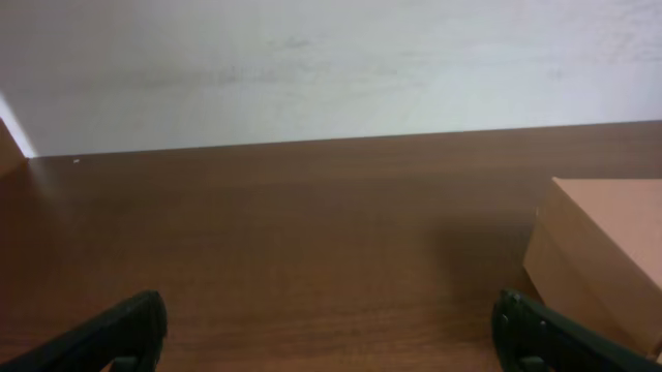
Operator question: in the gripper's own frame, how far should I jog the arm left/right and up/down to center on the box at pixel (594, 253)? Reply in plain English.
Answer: It's 0.186 m right and 0.074 m down in the gripper's frame.
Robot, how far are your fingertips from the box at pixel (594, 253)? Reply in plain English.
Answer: The box at pixel (594, 253) is 0.234 m away.
